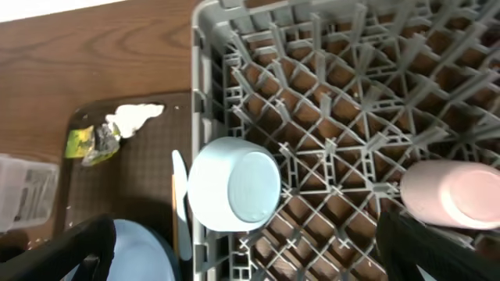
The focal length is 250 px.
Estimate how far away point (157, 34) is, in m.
0.49
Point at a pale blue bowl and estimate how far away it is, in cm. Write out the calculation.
Pixel: (235, 185)
Endpoints: (233, 137), (233, 232)
Size in the image = 232 − 137 = 95 px
Real size ≈ 10.7 cm
Distance from the camera = focal length × real size / size in the image = 250 × 10.7 / 95 = 28.2 cm
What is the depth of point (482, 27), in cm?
26.9
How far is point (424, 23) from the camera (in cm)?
34.5
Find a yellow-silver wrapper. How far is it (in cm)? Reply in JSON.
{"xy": [92, 140], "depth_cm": 46.5}
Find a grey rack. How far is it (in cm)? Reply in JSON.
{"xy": [351, 47], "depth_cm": 36.7}
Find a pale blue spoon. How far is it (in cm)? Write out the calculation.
Pixel: (180, 196)
Endpoints: (177, 150), (184, 260)
Size in the image = √((184 − 177)² + (260 − 150)²) = 110 px
Real size ≈ 17.1 cm
Distance from the camera = focal length × real size / size in the image = 250 × 17.1 / 110 = 38.9 cm
